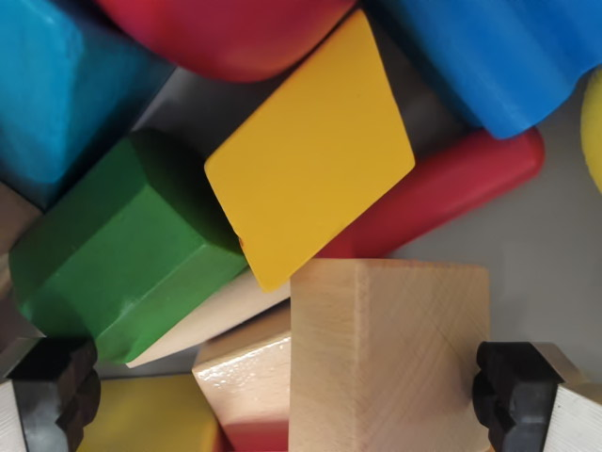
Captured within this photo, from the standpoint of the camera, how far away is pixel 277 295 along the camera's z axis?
124mm

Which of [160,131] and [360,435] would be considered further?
[160,131]

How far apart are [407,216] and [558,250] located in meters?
0.05

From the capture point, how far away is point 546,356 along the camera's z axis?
10.2cm

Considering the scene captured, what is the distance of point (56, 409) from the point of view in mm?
89

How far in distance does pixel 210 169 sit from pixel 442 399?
7.6 centimetres

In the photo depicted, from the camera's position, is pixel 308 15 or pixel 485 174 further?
pixel 485 174

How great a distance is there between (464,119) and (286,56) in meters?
0.06

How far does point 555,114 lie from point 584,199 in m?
0.03

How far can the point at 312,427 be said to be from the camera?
0.10 m

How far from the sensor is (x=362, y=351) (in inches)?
3.64

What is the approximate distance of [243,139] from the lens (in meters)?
0.09

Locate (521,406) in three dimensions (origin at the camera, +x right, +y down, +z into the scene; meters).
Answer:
(0.041, 0.035, 0.093)

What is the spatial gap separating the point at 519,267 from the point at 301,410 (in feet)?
0.25

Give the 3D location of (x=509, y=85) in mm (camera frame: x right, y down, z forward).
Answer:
(38, -27, 91)

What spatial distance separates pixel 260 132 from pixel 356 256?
0.156 feet

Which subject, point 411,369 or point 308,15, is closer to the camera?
point 308,15

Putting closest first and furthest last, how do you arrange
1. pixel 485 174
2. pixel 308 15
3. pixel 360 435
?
pixel 308 15 < pixel 360 435 < pixel 485 174

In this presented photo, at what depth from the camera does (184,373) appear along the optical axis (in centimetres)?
14.7

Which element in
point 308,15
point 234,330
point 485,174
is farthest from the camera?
point 234,330

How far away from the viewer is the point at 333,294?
0.317 ft

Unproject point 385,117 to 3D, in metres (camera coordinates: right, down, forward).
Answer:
(0.014, -0.020, 0.086)

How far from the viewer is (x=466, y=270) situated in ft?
0.41
